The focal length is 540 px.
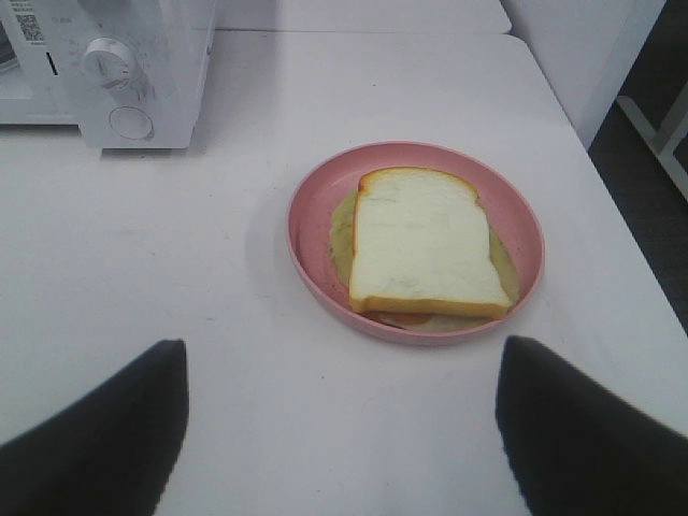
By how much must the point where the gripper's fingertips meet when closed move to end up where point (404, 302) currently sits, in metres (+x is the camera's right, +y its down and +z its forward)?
(0.041, 0.013, 0.248)

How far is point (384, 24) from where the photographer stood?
70.8 cm

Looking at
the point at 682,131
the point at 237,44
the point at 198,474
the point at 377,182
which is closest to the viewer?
the point at 198,474

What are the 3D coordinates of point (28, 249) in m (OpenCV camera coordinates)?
(-0.256, 0.010, 0.441)

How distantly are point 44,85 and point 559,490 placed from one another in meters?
0.482

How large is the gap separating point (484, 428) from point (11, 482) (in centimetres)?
34.1

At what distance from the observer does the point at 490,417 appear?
1.208ft

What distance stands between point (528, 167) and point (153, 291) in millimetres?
372

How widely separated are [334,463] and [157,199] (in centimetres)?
27.9

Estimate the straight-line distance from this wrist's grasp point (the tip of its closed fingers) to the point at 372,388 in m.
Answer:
0.268

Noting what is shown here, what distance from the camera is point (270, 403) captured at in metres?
0.367

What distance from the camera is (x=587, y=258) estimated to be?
46.7 cm

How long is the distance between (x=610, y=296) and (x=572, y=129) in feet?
0.722

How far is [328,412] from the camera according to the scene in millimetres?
364

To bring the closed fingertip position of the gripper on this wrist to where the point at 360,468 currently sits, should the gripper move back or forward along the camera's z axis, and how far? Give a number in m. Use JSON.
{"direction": "forward", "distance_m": 0.221}

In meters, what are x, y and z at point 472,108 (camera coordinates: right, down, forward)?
(0.143, -0.145, 0.601)

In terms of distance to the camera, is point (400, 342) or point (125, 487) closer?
point (125, 487)

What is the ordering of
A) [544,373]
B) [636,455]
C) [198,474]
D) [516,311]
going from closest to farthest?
[636,455], [544,373], [198,474], [516,311]

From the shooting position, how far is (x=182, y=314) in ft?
1.340

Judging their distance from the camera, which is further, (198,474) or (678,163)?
(678,163)

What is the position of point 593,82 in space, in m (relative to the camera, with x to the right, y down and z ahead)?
(0.254, -0.158, 0.551)

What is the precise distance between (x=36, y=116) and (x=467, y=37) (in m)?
0.509

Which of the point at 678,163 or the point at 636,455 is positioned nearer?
the point at 636,455

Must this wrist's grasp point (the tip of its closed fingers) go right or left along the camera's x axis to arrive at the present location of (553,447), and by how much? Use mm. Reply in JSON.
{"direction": "right", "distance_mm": 37}

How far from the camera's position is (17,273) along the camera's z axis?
1.396 ft

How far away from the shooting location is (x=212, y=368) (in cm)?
38.1

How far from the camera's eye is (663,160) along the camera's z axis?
5.409 feet
